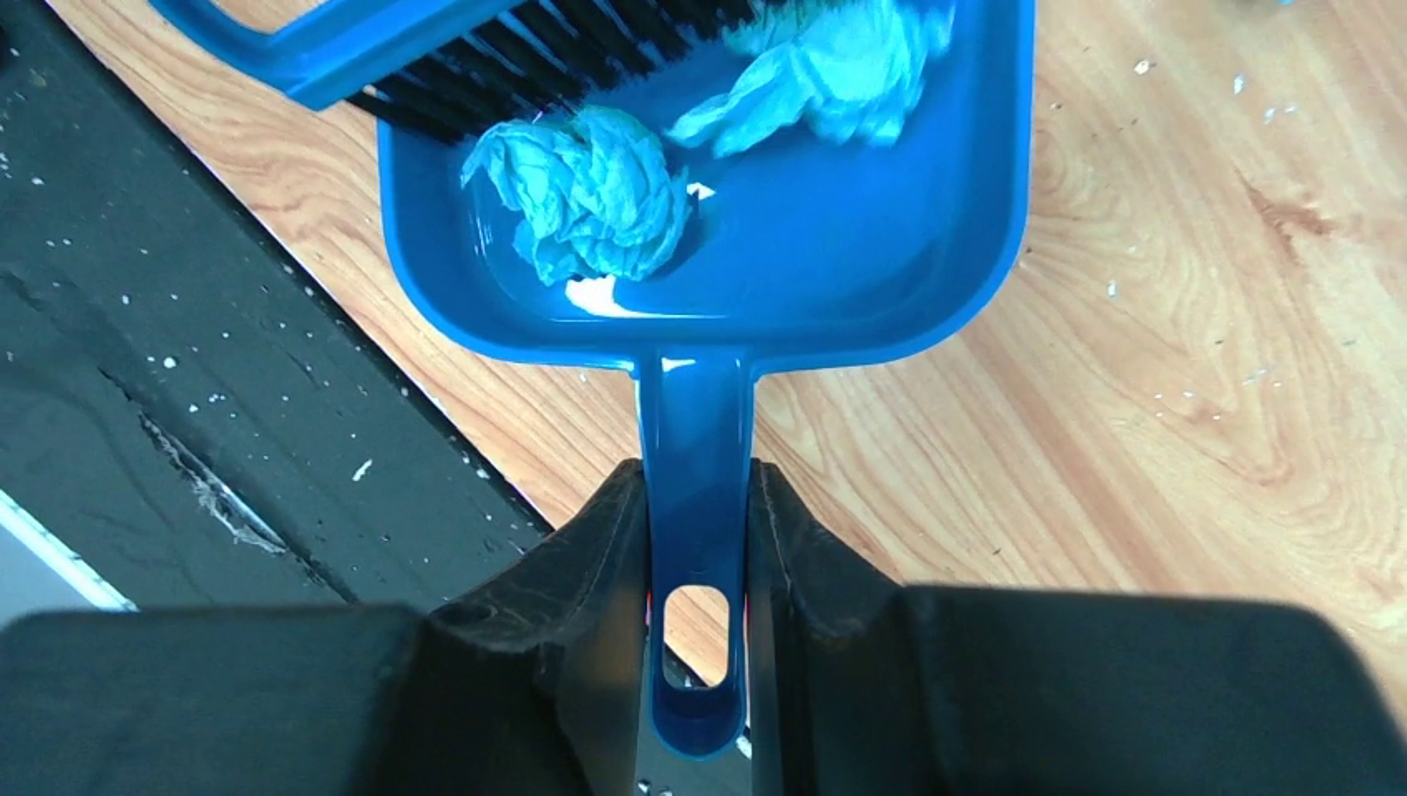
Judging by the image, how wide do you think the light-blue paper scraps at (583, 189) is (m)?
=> 0.035 metres
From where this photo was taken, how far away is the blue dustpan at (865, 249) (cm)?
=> 14.1 centimetres
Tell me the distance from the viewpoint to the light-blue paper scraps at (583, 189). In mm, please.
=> 129 millimetres
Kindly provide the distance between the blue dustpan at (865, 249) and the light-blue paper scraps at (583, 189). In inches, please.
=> 2.2 inches
